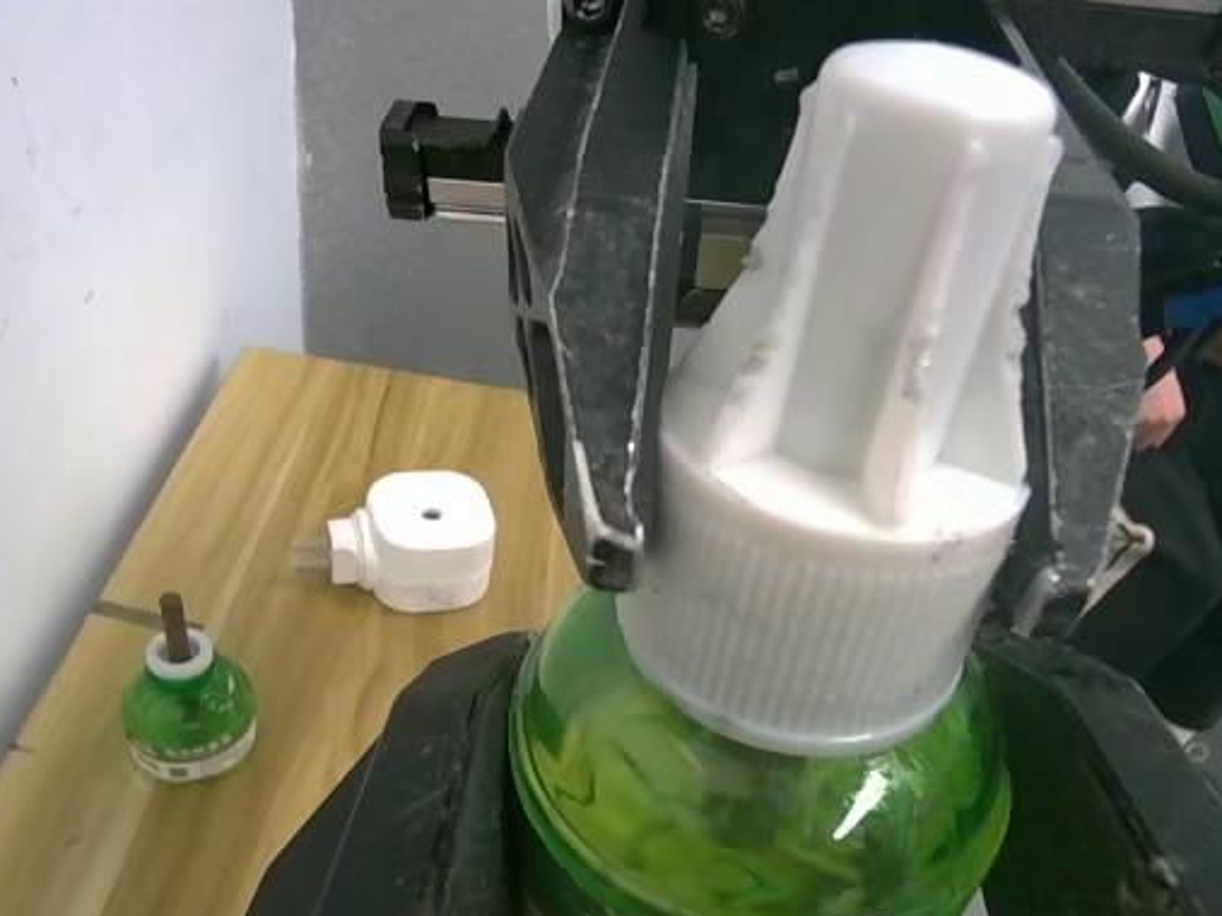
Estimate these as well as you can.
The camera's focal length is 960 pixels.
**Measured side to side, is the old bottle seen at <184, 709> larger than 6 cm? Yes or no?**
no

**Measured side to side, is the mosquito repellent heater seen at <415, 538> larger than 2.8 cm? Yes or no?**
yes

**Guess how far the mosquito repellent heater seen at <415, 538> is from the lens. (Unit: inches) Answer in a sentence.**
The mosquito repellent heater seen at <415, 538> has a depth from the camera of 15.7 in.

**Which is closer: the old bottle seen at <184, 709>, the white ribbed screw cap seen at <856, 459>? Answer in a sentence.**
Between the old bottle seen at <184, 709> and the white ribbed screw cap seen at <856, 459>, the one that comes first in depth is the white ribbed screw cap.

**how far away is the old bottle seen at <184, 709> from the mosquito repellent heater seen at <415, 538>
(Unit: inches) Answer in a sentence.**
The direct distance between the mosquito repellent heater seen at <415, 538> and the old bottle seen at <184, 709> works out to 4.5 in.

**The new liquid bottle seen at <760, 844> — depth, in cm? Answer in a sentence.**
Relative to the camera, the new liquid bottle seen at <760, 844> sits at a depth of 6.6 cm.

